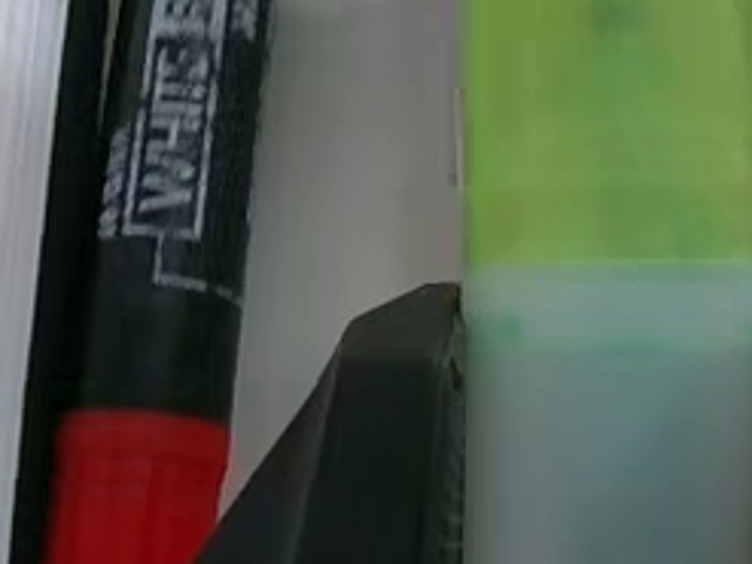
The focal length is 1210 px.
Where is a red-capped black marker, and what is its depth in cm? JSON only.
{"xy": [147, 434], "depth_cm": 13.6}
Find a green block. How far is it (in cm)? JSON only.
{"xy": [619, 50], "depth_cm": 9.3}
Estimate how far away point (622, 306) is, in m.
0.087
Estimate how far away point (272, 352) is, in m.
0.160
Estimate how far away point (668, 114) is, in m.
0.091
